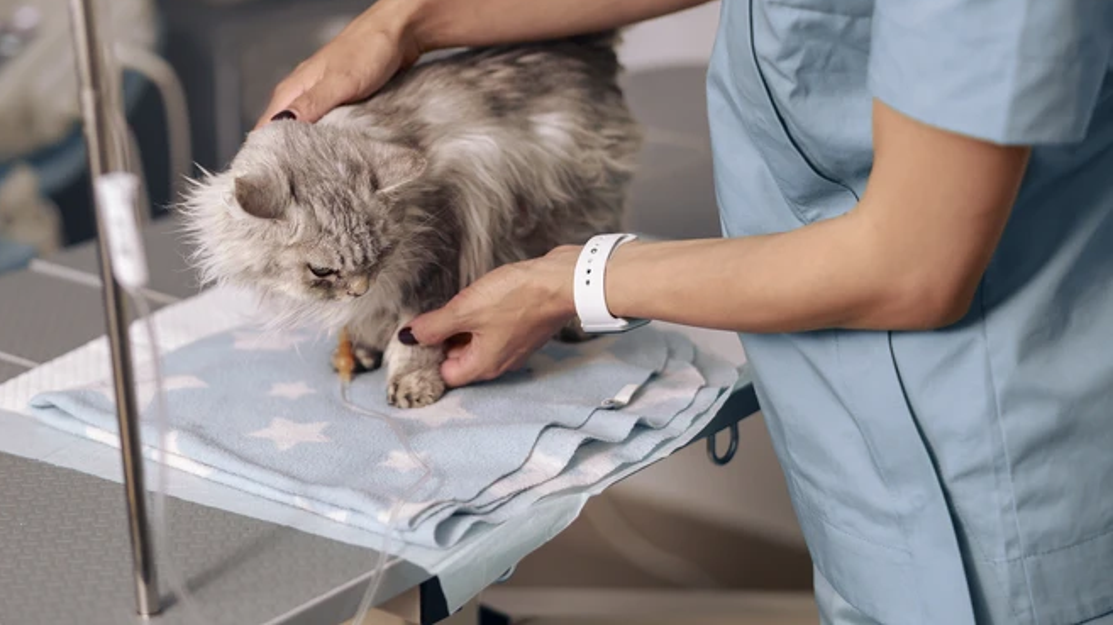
Tell me how far into the scene the fluffy grey cat at [420, 190] sits, measured from the camera.
(A) 2.1m
(B) 5.1m
(C) 1.3m
(D) 3.2m
(C)
